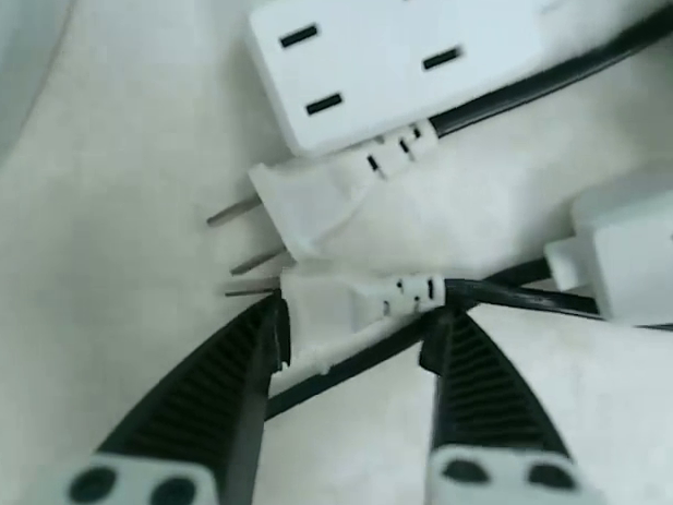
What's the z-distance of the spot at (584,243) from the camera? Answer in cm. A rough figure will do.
~12 cm
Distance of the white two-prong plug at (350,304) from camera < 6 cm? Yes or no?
No
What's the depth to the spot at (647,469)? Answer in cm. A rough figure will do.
~15 cm
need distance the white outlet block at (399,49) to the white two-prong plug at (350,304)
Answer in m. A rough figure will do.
~0.06 m
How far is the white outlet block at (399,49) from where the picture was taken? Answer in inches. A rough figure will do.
~4 in
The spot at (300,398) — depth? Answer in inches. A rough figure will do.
~6 in
